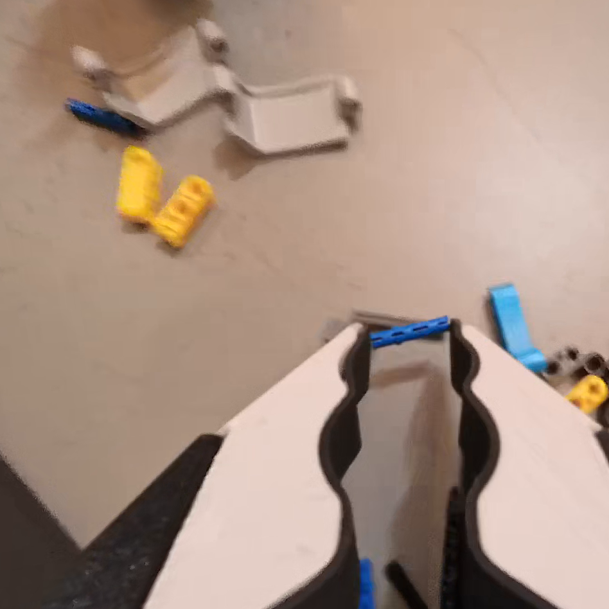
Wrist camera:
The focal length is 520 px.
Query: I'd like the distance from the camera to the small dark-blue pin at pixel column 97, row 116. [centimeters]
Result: 20.6
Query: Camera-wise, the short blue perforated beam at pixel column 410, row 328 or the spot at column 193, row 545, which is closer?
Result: spot at column 193, row 545
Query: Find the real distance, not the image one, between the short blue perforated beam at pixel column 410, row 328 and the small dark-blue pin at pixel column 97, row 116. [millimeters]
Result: 128
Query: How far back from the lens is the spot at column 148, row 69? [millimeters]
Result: 212
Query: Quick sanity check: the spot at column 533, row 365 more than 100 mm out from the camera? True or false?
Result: True
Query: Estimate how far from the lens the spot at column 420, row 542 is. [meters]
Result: 0.149
